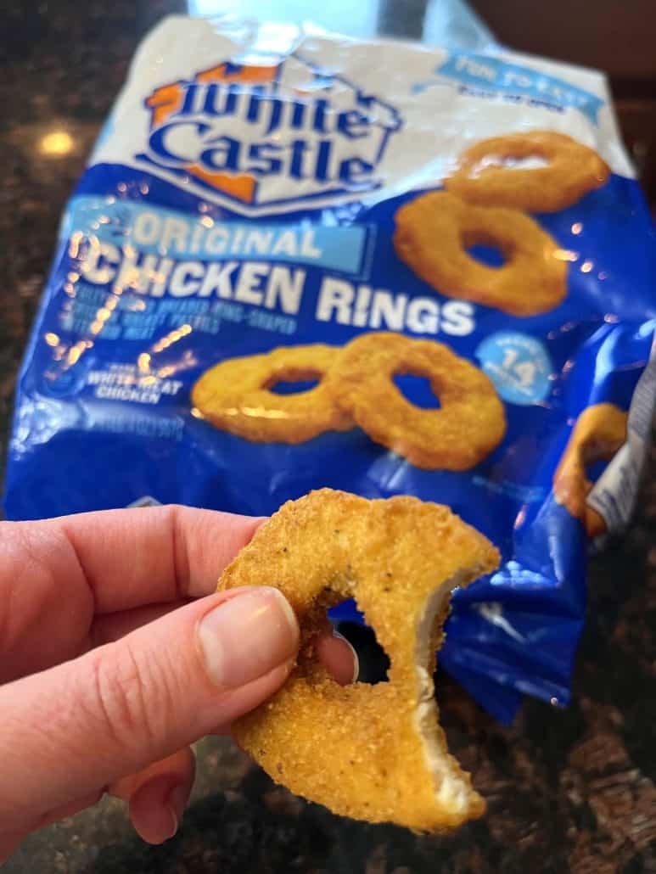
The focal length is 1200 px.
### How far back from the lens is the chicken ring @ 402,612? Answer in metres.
about 0.231 metres

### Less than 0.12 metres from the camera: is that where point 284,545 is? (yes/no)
no

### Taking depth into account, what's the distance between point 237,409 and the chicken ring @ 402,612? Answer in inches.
about 4.4 inches

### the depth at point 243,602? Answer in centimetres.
about 23.5 centimetres

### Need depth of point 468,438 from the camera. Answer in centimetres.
about 32.1 centimetres

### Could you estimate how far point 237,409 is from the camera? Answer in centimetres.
about 32.7 centimetres

